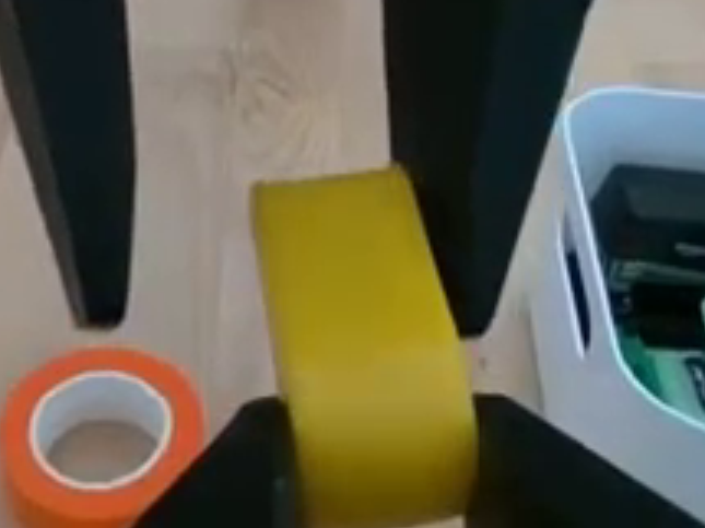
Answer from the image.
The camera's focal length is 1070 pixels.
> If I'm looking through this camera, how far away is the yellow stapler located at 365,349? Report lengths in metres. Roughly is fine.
About 0.10 m
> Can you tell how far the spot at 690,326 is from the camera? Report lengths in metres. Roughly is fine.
About 0.37 m
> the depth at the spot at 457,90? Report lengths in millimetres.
About 113 mm
